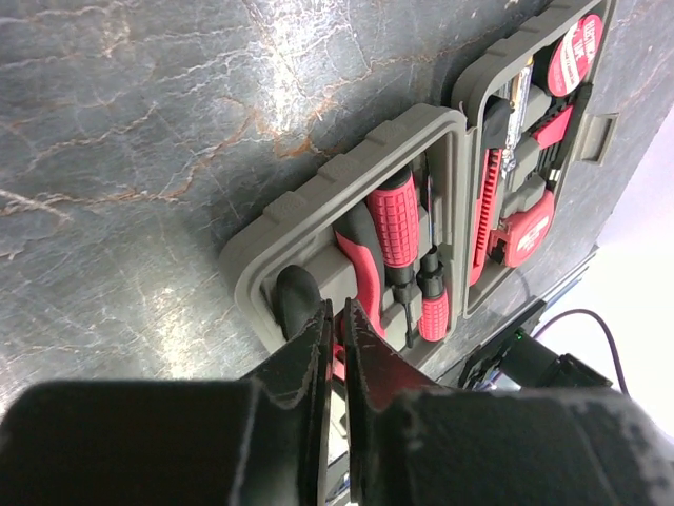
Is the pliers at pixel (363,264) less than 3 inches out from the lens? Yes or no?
No
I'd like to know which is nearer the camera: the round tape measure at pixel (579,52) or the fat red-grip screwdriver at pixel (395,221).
It looks like the fat red-grip screwdriver is nearer.
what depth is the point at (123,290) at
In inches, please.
Approximately 5.3 inches.
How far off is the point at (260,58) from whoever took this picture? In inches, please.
Close to 5.0 inches.
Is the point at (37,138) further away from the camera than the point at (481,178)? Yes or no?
No
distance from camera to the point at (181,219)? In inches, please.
5.4 inches, roughly.
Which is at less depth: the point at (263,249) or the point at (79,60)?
the point at (79,60)
